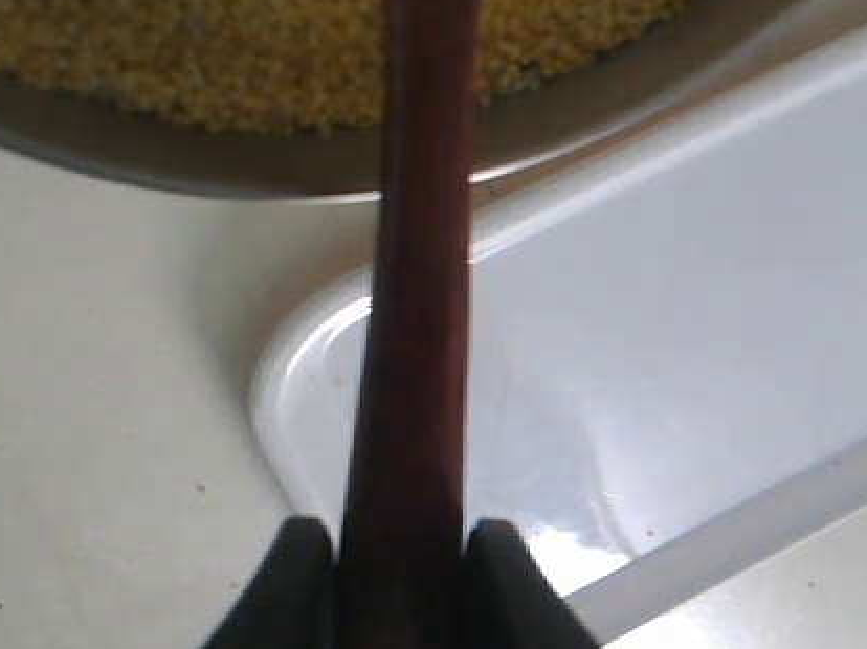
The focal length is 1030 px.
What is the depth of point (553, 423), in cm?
27.4
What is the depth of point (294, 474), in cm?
23.9
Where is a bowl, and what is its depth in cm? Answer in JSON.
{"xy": [74, 132], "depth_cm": 10.3}
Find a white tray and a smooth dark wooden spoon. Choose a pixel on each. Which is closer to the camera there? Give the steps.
White tray: pixel (748, 321), depth ≈ 28.1 cm
Smooth dark wooden spoon: pixel (398, 562), depth ≈ 10.8 cm
Compare the depths: 10.8 < 28.1
Closer: smooth dark wooden spoon
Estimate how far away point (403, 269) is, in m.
0.108
